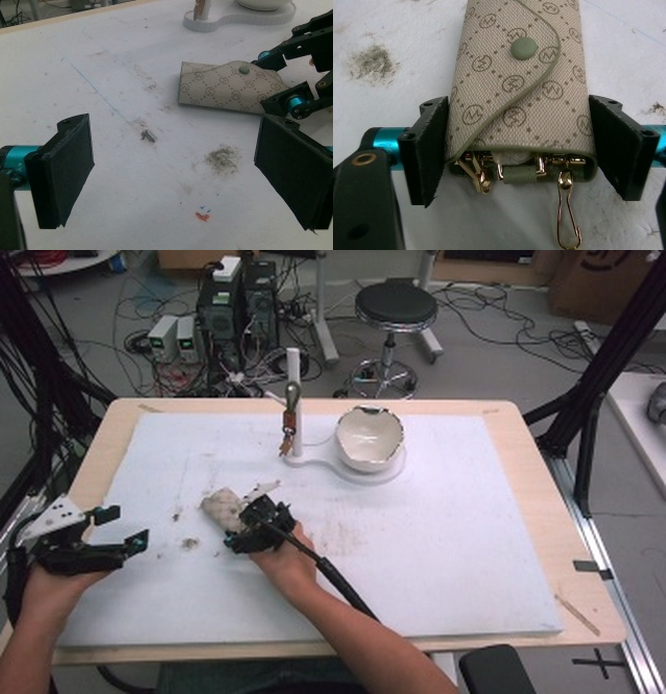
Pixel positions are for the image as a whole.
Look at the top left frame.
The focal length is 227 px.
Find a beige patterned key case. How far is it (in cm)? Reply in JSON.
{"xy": [225, 89], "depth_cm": 22.2}
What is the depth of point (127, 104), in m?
0.231
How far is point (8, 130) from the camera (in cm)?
20.0
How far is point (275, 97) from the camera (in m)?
0.207
